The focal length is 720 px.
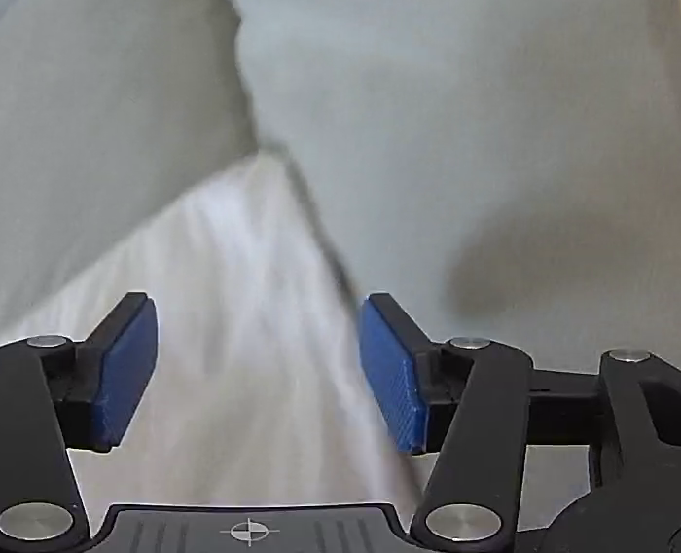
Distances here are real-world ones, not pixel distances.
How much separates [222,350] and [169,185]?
0.300 ft

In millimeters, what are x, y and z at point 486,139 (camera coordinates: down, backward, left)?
(-34, -181, -38)

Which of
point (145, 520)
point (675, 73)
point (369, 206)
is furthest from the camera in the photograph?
point (369, 206)

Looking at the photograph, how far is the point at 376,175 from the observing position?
221 mm

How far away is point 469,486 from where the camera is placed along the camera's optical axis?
7.0 cm

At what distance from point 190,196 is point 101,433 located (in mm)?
208

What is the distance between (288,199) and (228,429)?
8.3 cm

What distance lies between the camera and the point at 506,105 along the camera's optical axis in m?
0.174

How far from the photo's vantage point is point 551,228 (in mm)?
167

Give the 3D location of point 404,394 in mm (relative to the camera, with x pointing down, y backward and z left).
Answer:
(18, -106, -10)

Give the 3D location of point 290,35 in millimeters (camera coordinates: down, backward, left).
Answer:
(-94, -272, 19)

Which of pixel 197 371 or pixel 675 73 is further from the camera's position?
pixel 197 371

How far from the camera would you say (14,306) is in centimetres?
34.3

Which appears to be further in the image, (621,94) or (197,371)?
(197,371)

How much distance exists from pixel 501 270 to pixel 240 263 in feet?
0.354

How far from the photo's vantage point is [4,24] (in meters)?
0.462

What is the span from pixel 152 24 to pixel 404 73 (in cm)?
19.8

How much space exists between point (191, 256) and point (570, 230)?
0.158 m

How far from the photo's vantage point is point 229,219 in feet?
0.884

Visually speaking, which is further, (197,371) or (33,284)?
(33,284)

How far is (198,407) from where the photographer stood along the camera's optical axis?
0.802 feet

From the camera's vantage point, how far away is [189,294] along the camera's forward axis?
0.268 m

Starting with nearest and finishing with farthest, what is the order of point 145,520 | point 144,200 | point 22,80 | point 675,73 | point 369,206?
1. point 145,520
2. point 675,73
3. point 369,206
4. point 144,200
5. point 22,80
